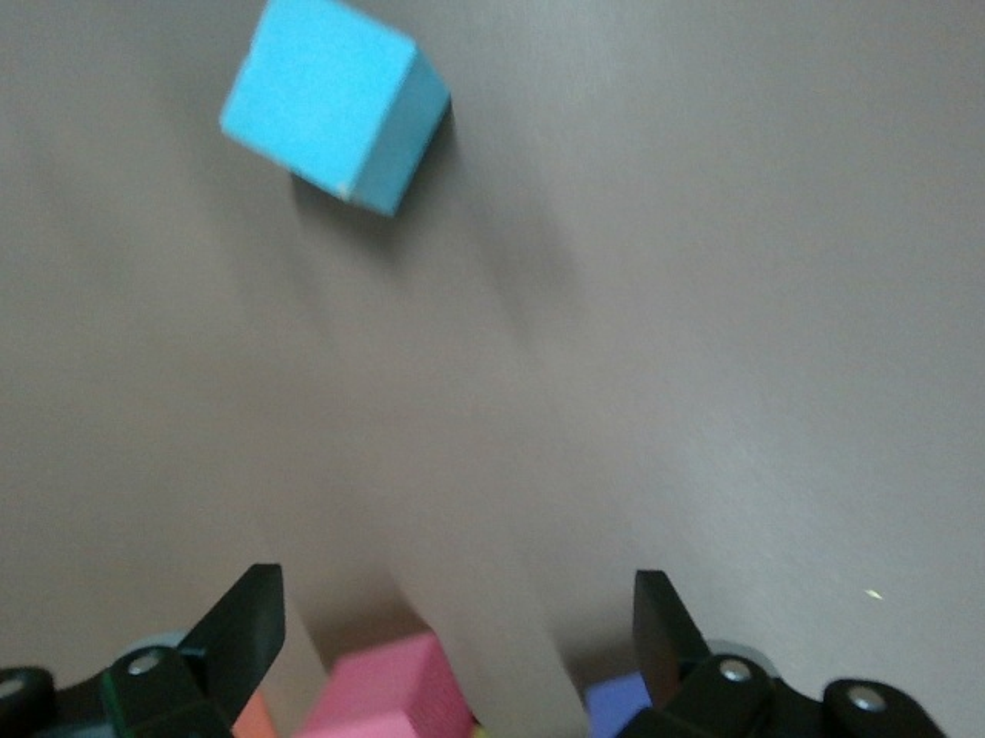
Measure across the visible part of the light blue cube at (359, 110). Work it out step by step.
True span ~ 8.0 cm
Edge pixels: (248, 53), (428, 146)
Span in pixels = sqrt((428 - 248)**2 + (146 - 53)**2) = 203 px
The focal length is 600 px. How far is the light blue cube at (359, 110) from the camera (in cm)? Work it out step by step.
Distance = focal length * true span / span in pixels = 600 * 8.0 / 203 = 23.6 cm
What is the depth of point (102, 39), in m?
0.29
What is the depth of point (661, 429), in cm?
28.4
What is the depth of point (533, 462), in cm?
29.6
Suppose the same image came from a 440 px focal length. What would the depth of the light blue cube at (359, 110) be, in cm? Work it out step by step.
Distance = focal length * true span / span in pixels = 440 * 8.0 / 203 = 17.3 cm
